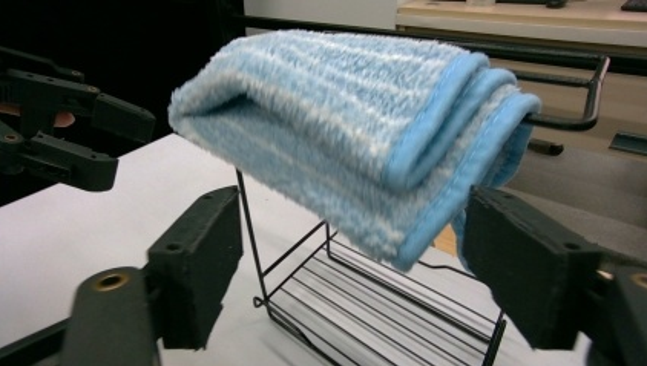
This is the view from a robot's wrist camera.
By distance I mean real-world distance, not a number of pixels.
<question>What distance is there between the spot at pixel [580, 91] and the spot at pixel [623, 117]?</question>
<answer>Roughly 5.9 inches</answer>
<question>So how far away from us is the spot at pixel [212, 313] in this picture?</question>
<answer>Roughly 3.1 inches</answer>
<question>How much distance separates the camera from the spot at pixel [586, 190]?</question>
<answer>Roughly 59.5 inches</answer>
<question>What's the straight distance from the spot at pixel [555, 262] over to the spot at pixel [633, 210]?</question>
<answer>Roughly 72.1 inches</answer>
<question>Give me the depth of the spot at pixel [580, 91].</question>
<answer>Roughly 44.2 inches</answer>
